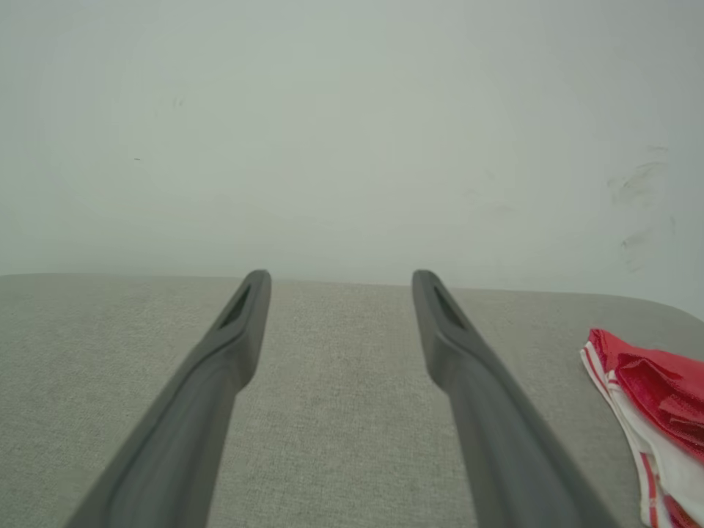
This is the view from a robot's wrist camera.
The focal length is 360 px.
Input: Where along the depth axis is pixel 281,481, counting from the camera (cm)? Roughly is fine. Format: JSON
Output: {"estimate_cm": 23}
Input: distance from camera to pixel 472,139 (cm)? Roughly is fine. Format: JSON
Output: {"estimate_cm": 56}
Input: What's the distance from my viewpoint to pixel 286,231 (cm)? Roughly is fine. Format: JSON
Output: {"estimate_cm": 65}
Input: What's the depth to pixel 326,180 (cm)? Roughly is fine. Format: JSON
Output: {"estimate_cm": 61}
